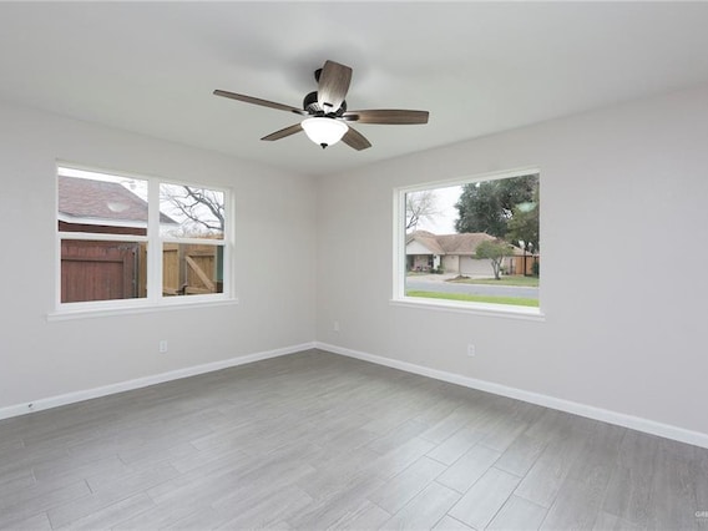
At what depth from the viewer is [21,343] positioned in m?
3.17

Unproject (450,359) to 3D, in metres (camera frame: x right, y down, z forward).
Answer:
(1.04, 1.00, 3.92)

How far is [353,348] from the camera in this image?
4.97 metres

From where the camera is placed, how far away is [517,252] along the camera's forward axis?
3.60 m

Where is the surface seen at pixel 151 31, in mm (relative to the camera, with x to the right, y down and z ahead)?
(-1127, -1305, 2115)

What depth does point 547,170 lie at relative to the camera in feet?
10.7

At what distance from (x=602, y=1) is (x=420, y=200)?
2.75m

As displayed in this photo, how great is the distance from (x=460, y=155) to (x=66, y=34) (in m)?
3.22

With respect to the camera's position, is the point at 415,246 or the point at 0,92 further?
the point at 415,246

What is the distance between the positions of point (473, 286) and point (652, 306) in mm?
1593

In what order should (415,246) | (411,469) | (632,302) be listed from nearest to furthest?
(411,469)
(632,302)
(415,246)

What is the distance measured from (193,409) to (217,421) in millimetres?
383

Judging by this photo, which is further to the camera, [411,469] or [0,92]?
[0,92]

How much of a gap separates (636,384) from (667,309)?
0.62 meters

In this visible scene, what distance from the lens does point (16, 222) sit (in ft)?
10.3

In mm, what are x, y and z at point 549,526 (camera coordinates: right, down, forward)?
(958, 1279, 1781)

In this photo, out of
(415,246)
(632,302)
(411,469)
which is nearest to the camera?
(411,469)

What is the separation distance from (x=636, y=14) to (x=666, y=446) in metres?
2.73

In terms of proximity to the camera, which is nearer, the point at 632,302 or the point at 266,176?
the point at 632,302

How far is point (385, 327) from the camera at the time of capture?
15.0ft

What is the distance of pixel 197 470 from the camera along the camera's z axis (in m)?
2.30

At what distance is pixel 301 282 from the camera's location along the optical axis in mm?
5322

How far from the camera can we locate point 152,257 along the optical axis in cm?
400
